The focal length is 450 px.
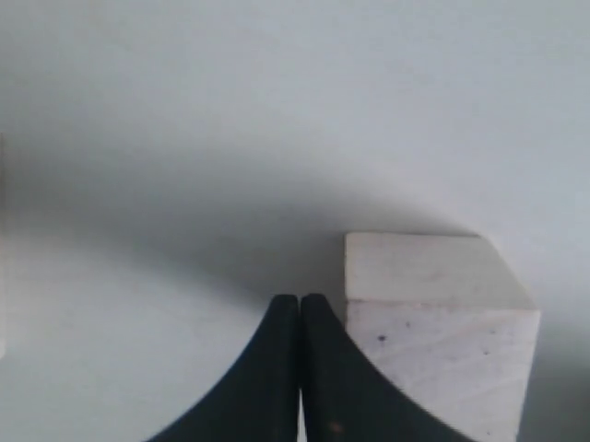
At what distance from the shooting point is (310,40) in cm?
12.0

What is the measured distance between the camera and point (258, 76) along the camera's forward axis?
12.4 centimetres

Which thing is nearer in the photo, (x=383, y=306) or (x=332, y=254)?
(x=383, y=306)

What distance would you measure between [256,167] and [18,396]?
0.129 metres

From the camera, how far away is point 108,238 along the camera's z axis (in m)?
0.145

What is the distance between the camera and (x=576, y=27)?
11.2cm

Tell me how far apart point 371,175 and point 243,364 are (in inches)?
2.63

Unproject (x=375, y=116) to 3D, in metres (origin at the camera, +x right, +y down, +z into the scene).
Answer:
(0.022, -0.024, 0.124)

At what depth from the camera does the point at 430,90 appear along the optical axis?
0.120 m

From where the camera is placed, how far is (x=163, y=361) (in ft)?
0.517

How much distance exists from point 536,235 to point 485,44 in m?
0.055

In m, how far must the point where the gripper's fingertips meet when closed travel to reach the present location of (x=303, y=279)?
0.024

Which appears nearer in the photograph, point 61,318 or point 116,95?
point 116,95

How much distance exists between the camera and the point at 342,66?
12.1 centimetres

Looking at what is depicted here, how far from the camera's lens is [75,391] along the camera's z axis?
167 mm

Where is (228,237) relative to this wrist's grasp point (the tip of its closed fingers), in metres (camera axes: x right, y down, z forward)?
(-0.022, -0.023, 0.020)

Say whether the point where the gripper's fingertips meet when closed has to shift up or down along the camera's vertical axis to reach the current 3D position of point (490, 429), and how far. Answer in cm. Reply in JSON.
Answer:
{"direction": "down", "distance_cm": 1.9}

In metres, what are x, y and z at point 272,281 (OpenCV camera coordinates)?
(-0.007, 0.025, 0.143)

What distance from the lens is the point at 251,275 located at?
144 mm

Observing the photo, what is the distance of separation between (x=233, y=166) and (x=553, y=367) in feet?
0.379

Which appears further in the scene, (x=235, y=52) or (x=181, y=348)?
(x=181, y=348)

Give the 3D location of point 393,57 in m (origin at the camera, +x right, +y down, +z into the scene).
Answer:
(0.026, -0.038, 0.119)

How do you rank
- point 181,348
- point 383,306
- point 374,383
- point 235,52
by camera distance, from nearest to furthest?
point 374,383 → point 383,306 → point 235,52 → point 181,348

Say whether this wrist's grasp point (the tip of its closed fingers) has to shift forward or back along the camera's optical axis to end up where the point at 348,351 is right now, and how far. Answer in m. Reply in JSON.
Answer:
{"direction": "back", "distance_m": 0.032}

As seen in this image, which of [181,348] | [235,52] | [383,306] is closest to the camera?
[383,306]

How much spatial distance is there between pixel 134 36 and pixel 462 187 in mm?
100
